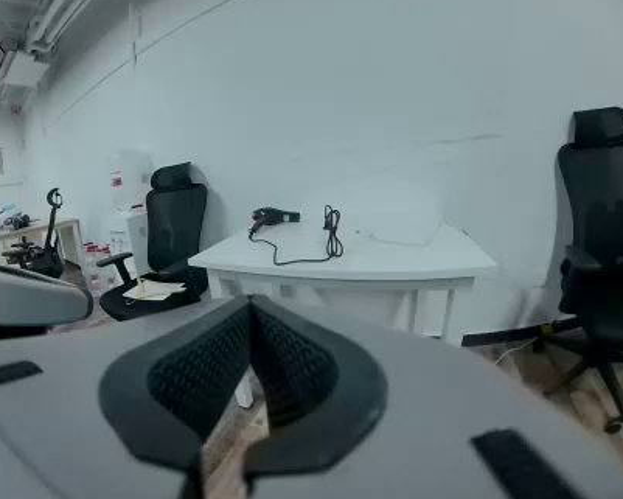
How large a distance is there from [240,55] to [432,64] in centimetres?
102.1

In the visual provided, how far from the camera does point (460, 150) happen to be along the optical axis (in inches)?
37.12

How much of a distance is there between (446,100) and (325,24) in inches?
27.40

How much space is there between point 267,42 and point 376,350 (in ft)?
4.658

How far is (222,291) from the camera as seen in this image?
811 mm

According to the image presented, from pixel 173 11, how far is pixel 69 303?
204.5 cm

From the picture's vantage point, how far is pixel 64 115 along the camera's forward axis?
5.168 feet

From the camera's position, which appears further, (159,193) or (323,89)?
(159,193)

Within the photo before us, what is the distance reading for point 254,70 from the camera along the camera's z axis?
1001 millimetres

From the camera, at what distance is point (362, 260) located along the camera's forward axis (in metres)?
0.672

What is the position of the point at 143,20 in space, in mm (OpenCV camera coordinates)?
(-1291, -1788, 977)

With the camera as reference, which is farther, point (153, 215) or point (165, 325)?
point (153, 215)

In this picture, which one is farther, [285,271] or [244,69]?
[244,69]

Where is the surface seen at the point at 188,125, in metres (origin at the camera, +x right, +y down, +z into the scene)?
(-0.772, -0.774, 1.211)

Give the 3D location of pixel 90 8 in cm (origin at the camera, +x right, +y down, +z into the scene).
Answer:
(-243.8, -263.1, 96.6)

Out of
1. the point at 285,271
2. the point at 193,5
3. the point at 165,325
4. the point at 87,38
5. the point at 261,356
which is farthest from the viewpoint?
the point at 87,38

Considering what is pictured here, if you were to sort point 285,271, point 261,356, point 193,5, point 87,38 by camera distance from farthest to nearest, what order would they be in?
point 87,38 → point 193,5 → point 285,271 → point 261,356

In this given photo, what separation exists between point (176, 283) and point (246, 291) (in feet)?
1.345

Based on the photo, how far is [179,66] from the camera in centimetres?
107.3

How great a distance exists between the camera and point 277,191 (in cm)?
122.1

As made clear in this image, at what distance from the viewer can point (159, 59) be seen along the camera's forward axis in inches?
42.65

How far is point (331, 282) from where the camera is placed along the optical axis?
648 mm

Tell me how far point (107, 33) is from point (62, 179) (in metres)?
2.016
